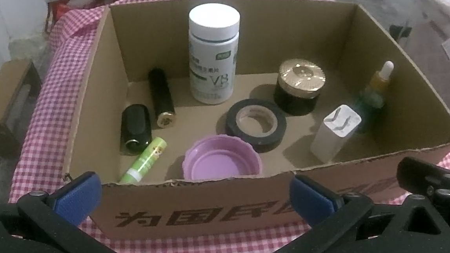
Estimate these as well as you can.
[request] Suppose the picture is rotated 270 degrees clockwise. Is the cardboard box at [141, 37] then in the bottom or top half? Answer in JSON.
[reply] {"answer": "bottom"}
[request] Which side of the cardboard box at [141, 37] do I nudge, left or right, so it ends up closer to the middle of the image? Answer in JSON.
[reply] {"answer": "left"}
